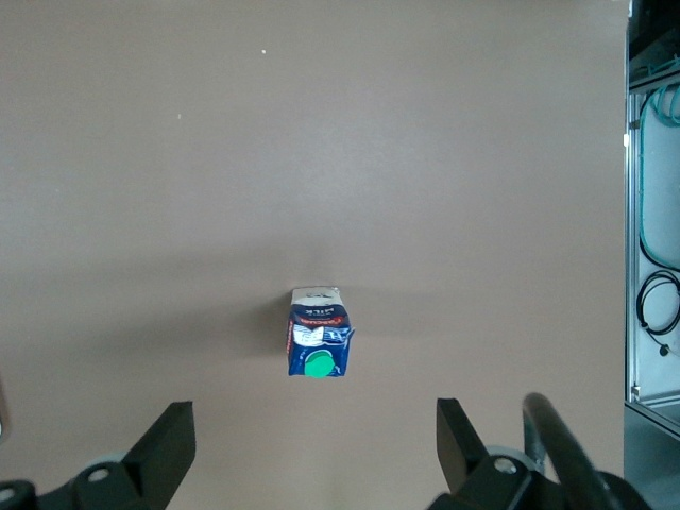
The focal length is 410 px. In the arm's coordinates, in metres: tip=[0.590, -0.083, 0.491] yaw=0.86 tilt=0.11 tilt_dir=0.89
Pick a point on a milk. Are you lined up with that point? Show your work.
Milk: pixel (317, 335)
Where the gripper would land: (297, 260)
Offset right in the image ≈ 0.018 m
Offset up in the image ≈ -0.062 m
Image right, in the arm's axes = (cos(yaw), sin(yaw)) = (cos(0.86), sin(0.86)) = (0.652, 0.758)
Image up, in the arm's axes = (-sin(yaw), cos(yaw)) = (-0.758, 0.652)
Move = offset right × image right + offset up × image up = 0.018 × (0.652, 0.758) + (-0.062) × (-0.758, 0.652) = (0.059, -0.027) m
Target = tip + move = (0.590, -0.083) + (0.059, -0.027) = (0.649, -0.110) m
Distance to move = √(0.059² + (-0.027)²) = 0.065 m
Lined up (within 0.02 m)? 0.065 ≥ 0.02, so no
